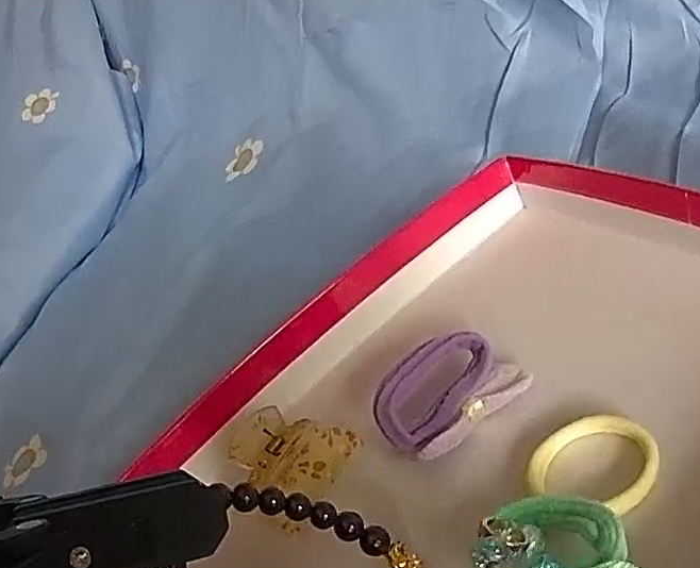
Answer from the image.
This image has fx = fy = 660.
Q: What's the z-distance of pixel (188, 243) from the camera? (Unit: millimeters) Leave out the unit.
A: 523
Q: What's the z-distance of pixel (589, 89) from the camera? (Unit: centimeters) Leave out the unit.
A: 37.3
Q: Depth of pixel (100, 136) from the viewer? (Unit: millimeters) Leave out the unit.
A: 736
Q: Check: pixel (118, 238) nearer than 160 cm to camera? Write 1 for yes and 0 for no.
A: 1
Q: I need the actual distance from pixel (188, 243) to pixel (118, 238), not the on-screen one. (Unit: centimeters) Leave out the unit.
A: 18.5
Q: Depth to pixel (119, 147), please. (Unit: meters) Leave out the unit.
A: 0.740
